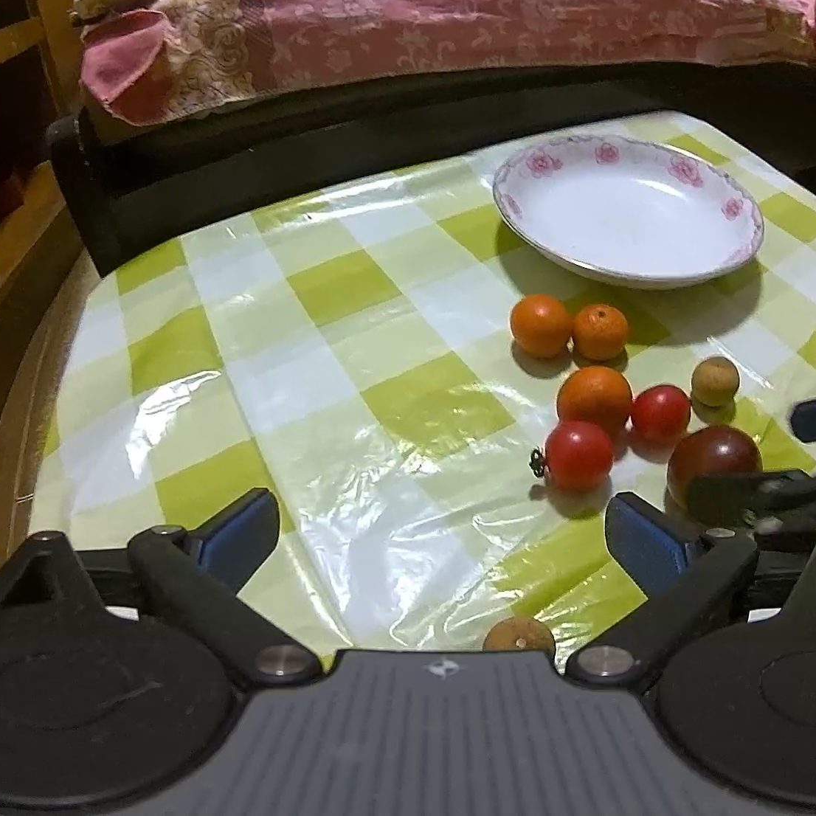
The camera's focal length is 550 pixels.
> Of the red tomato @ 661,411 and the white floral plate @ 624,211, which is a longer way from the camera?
The white floral plate is the farther one.
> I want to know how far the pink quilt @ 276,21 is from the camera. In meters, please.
Approximately 0.334 m.
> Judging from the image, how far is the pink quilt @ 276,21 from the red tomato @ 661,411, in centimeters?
~36.8 cm
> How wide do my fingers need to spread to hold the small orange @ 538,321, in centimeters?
Somewhere near 3.2 cm.
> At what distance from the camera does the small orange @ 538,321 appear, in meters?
Maybe 0.271 m.
